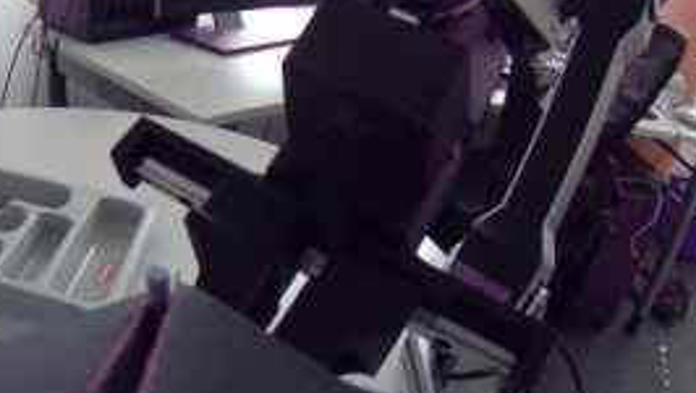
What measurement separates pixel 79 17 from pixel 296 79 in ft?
4.29

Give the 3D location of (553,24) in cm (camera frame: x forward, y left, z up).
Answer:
(23.9, -9.2, 7.0)

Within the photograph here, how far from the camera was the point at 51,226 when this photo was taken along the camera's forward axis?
578 millimetres

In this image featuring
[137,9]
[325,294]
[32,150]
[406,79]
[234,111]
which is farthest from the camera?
[137,9]

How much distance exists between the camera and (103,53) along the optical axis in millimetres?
1246

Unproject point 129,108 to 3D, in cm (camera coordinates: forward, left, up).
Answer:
(126.3, 49.0, 19.8)

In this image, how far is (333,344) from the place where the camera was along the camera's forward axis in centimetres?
16.9

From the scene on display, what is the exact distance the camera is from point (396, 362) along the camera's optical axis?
0.56 metres

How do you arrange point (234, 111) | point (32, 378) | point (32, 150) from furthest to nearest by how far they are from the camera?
point (234, 111) → point (32, 150) → point (32, 378)

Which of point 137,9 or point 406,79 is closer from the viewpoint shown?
point 406,79

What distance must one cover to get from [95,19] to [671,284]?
85.20 inches

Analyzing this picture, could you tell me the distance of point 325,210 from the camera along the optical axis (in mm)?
176

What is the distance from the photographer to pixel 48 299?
47.2cm

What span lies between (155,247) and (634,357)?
1.73 m

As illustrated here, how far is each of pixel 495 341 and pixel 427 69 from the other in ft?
0.29

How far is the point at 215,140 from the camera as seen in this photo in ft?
3.05

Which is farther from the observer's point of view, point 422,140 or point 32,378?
point 422,140

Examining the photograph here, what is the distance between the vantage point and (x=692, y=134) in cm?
156.7

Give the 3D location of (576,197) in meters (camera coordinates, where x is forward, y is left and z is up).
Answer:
(1.293, -0.530, -0.011)

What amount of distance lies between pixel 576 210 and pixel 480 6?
1.21 m

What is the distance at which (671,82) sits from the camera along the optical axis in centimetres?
181.2

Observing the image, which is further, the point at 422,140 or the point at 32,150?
the point at 32,150

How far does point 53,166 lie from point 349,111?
2.388 ft
